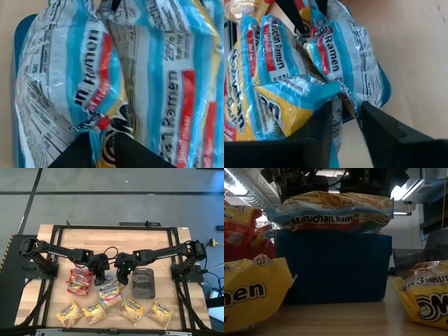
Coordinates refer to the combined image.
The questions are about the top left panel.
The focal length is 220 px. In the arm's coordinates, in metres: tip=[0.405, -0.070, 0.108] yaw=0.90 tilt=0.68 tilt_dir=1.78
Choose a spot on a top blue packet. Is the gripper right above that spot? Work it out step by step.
Top blue packet: at (189, 79)
Spot straight below the gripper: (37, 139)
Error right in the picture ≈ 0.032 m
Error up in the picture ≈ 0.029 m
Picture right, in the arm's axes = (cos(yaw), sin(yaw)) = (cos(0.90), sin(0.90)) = (0.622, 0.783)
Picture up, in the arm's axes = (-sin(yaw), cos(yaw)) = (-0.783, 0.622)
Move = error right × picture right + error up × picture up = 0.032 × (0.622, 0.783) + 0.029 × (-0.783, 0.622) = (-0.003, 0.043) m
Target = tip + move = (0.405, -0.070) + (-0.003, 0.043) = (0.402, -0.027) m
Distance to move = √((-0.003)² + 0.043²) = 0.043 m
Lined up (within 0.02 m)? 0.043 ≥ 0.02, so no
